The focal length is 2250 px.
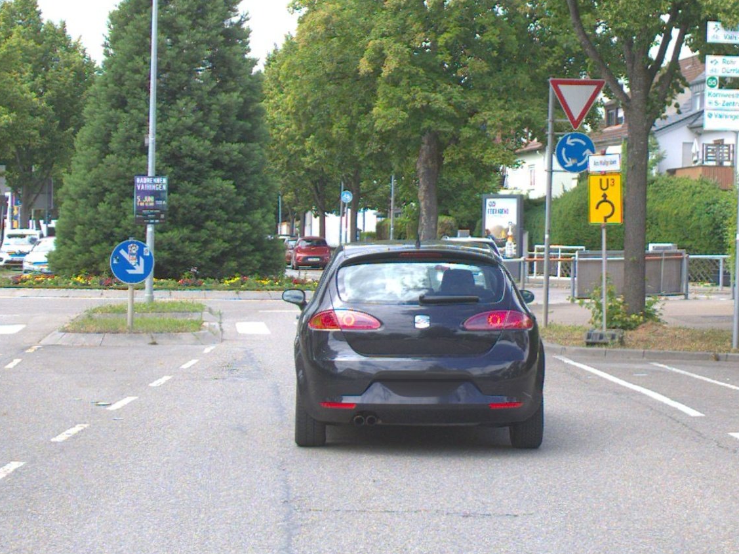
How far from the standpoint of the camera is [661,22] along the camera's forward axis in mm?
27154

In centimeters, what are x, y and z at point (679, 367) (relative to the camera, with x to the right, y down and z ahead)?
(350, 101, 2543)

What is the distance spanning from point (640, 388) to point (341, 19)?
52.1 meters

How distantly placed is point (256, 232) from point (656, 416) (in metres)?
35.0

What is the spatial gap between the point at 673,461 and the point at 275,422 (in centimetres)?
388

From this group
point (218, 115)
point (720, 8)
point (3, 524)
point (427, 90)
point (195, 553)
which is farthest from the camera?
point (427, 90)

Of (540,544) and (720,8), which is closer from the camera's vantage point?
(540,544)

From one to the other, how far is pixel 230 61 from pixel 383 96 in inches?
844

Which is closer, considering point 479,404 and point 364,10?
point 479,404

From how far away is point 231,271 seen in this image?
53236mm

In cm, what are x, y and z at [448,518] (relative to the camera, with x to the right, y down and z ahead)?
(43, 129, 1210)

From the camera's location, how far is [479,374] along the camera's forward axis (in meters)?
14.8

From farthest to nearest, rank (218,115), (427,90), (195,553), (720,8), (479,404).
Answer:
1. (427,90)
2. (218,115)
3. (720,8)
4. (479,404)
5. (195,553)

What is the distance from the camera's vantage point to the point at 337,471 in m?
14.4

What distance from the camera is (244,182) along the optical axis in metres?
53.1

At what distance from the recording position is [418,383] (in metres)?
14.6

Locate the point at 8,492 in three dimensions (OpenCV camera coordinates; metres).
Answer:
(-2.10, 1.25, 13.08)

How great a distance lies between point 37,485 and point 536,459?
3615mm

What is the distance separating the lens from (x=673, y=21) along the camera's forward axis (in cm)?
2723

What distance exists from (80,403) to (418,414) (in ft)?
20.1

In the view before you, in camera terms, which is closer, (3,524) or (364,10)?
(3,524)

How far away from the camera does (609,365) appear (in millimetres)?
25906

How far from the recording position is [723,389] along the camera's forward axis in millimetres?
22069
